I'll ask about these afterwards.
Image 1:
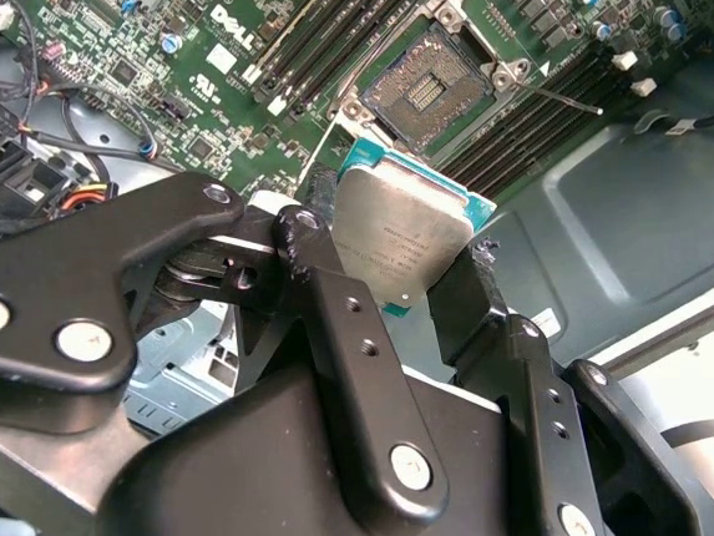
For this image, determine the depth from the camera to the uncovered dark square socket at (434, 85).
277 mm
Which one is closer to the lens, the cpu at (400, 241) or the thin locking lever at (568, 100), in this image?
the cpu
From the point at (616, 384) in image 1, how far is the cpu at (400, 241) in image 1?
65 mm
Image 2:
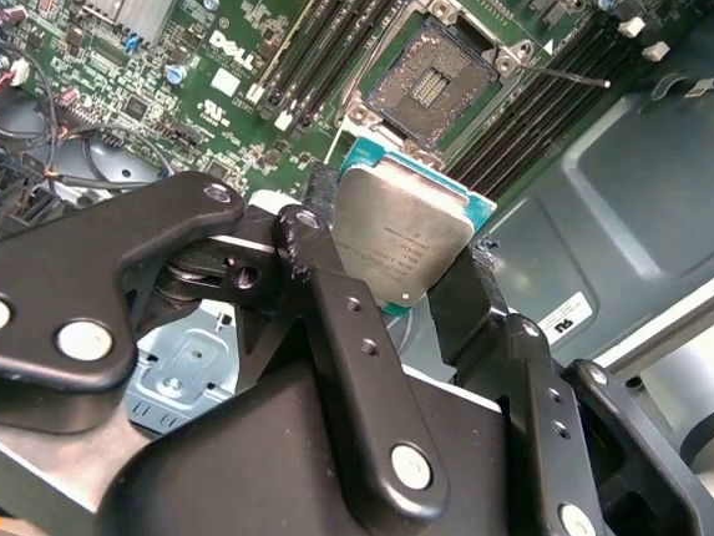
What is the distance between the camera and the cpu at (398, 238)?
143 mm
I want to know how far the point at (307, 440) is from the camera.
68 mm
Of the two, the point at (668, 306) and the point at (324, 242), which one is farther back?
the point at (668, 306)
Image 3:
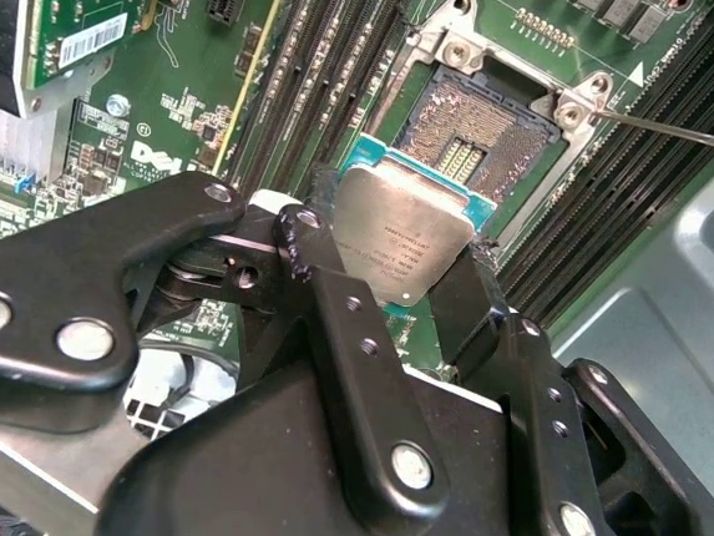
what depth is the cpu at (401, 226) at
141 mm
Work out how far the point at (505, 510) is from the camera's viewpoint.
73 mm
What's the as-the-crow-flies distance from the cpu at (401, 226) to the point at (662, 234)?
127 mm
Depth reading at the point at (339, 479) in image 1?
66 mm
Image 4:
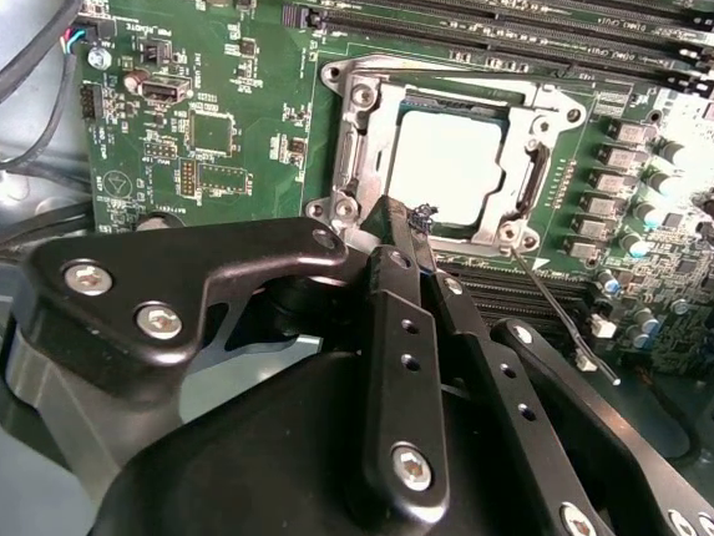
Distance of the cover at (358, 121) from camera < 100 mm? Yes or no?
no
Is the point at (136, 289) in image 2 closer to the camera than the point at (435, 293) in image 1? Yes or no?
yes
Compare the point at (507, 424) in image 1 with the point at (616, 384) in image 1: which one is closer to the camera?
the point at (507, 424) in image 1
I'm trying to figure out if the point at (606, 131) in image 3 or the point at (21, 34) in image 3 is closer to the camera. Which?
the point at (21, 34) in image 3
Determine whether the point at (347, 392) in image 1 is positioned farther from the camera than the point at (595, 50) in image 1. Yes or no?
no
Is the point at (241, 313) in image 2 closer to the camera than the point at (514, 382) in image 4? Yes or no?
no
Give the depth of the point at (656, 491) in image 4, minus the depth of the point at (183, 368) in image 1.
-223 mm
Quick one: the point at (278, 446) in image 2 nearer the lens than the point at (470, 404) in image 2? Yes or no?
yes
